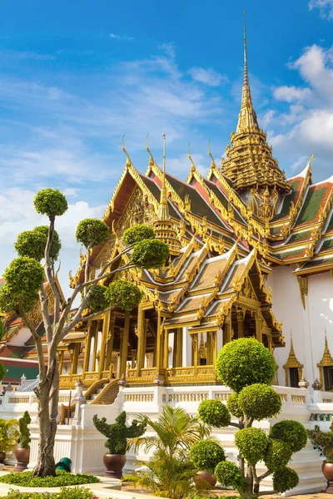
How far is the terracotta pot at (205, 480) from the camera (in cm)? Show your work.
Opposite edges: (194, 479), (216, 479)
Real size ~ 28.8 cm
Apparent size = 216 - 194 = 22 px
Focal length ~ 510 px
Distance from the camera = focal length * real size / apparent size = 510 * 28.8 / 22 = 667.6 cm
